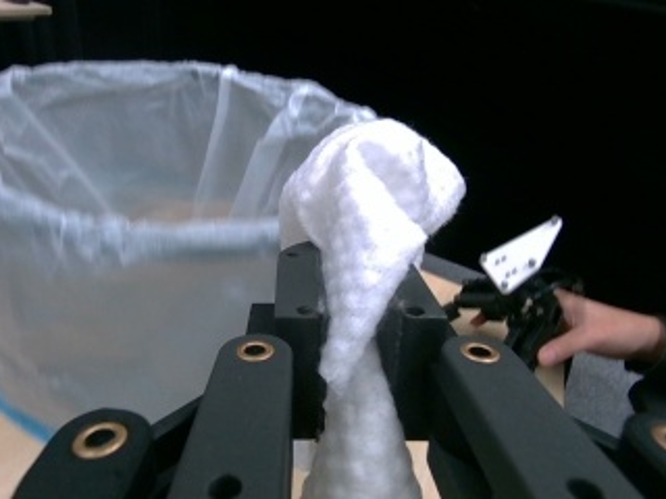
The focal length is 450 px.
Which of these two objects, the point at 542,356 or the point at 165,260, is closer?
the point at 165,260

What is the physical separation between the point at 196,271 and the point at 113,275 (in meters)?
0.03

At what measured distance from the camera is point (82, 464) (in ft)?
0.16

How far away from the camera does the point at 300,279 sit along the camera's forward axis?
0.09m

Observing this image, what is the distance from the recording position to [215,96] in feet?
1.09

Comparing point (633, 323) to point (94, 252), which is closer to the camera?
point (94, 252)

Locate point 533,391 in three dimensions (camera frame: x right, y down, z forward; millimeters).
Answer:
(28, 20, 64)

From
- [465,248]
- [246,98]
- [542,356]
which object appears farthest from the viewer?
[465,248]

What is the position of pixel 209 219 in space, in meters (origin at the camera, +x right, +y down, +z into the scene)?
(-0.101, -0.025, 0.361)

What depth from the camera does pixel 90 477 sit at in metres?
0.05

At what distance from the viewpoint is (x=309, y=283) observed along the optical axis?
0.09m

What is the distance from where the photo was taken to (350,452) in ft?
0.25

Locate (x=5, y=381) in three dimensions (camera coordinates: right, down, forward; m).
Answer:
(-0.151, 0.061, 0.196)

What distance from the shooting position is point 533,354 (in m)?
0.45

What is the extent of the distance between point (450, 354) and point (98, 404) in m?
0.17

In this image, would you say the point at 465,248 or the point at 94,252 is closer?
the point at 94,252

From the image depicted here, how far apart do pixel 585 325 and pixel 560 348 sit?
3.9cm

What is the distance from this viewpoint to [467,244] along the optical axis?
133.8cm

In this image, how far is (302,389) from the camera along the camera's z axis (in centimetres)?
8.0

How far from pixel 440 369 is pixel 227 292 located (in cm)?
10.4

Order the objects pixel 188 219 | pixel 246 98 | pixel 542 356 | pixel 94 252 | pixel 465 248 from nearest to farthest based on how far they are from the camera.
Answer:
pixel 94 252
pixel 246 98
pixel 188 219
pixel 542 356
pixel 465 248

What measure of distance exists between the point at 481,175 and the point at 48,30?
2.17 meters

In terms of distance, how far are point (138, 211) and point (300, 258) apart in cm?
28.7
